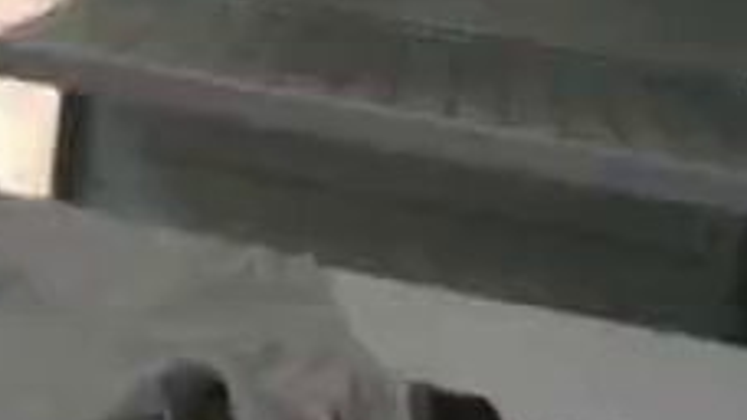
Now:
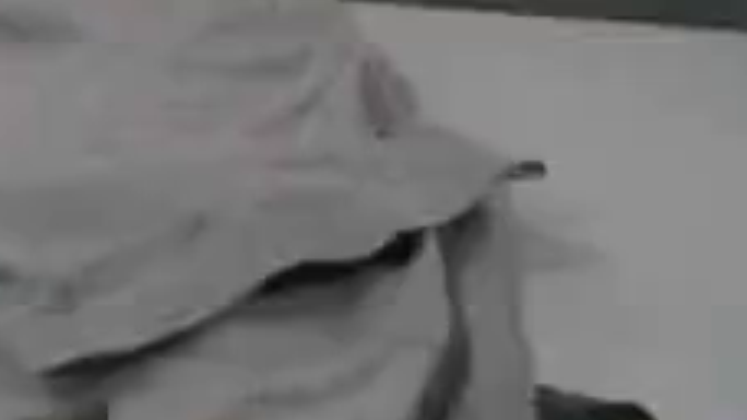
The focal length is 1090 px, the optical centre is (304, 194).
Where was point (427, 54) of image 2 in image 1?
[412, 350]
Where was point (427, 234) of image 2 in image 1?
out of view
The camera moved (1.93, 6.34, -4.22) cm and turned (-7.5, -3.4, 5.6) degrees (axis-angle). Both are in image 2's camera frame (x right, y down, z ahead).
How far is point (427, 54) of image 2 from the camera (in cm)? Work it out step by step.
In image 1: (412, 350)
Lens distortion: small
Corrected for the turn = (412, 350) rotated by (7.5, 3.4, -5.6) degrees = (484, 193)
Disparity in y = 193 - 54 = 139 px
Pixels from centre = 193 - 194 = -1 px
Depth = (focal length · move down - pixels from centre · move ahead) / disparity = (1090 · 6.34 - (-1) · (-4.22)) / 139 = (6910.6 - 4.22) / 139 = 6906.38 / 139 = 49.7 cm
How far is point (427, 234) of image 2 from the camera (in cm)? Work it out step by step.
In image 1: out of view, so can't triangulate
Depth by eye ≈ 32.8 cm
